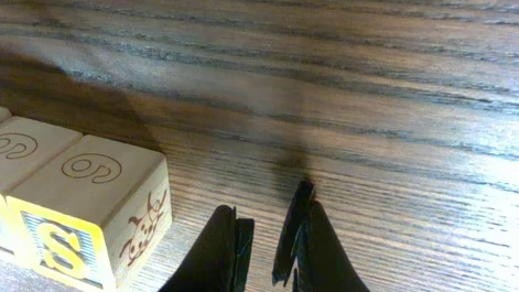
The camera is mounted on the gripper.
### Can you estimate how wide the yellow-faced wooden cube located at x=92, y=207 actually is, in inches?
1.8

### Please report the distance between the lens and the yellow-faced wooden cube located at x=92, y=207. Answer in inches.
3.5

